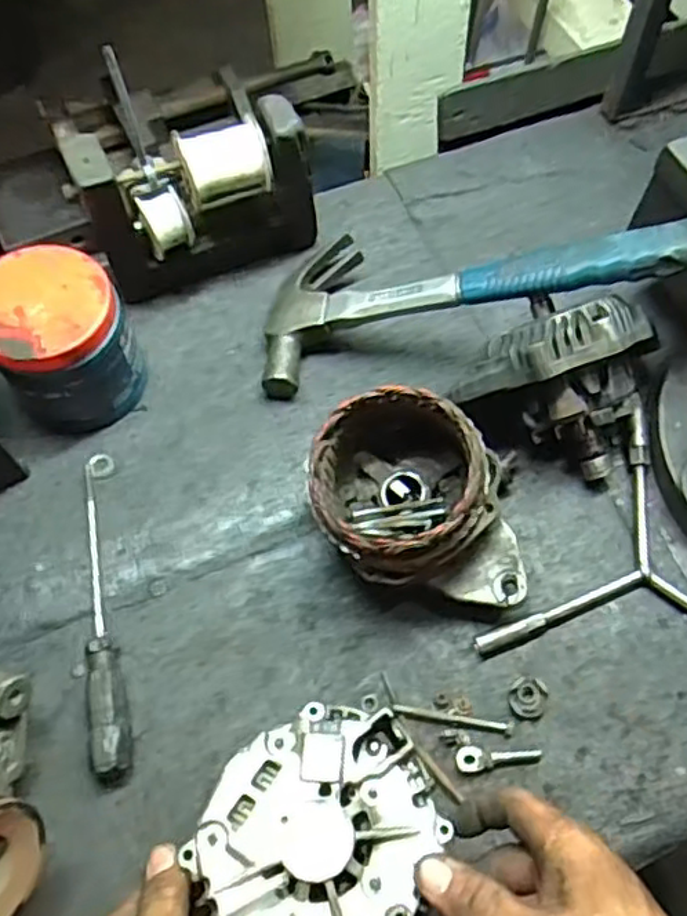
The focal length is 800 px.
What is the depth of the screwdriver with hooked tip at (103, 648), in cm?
53.0
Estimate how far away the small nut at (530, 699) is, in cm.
51.9
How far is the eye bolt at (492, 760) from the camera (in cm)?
50.2
